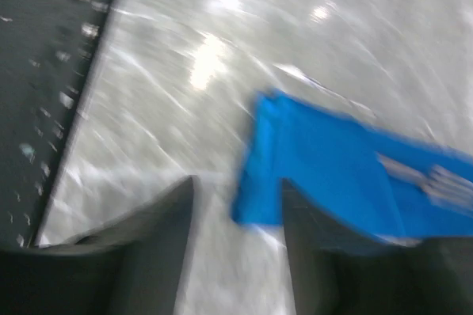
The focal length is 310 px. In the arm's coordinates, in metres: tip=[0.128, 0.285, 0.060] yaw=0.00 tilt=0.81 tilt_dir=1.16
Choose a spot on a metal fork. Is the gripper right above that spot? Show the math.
Metal fork: pixel (445, 187)
Where the gripper would land: (206, 163)
Gap right in the image: about 0.209 m
Gap up in the image: about -0.036 m
Image right, in the arm's axes = (cos(yaw), sin(yaw)) = (cos(0.00), sin(0.00)) = (1.000, 0.000)
Image up, in the arm's axes = (-sin(yaw), cos(yaw)) = (0.000, 1.000)
Move = gap right * image right + gap up * image up = 0.209 * (1.000, 0.000) + (-0.036) * (0.000, 1.000) = (0.209, -0.036) m
Target = tip + move = (0.128, 0.285) + (0.209, -0.036) = (0.337, 0.249) m
Length of the move = sqrt(0.209^2 + (-0.036)^2) = 0.212 m
Lined up (within 0.02 m)? 0.212 >= 0.02, so no
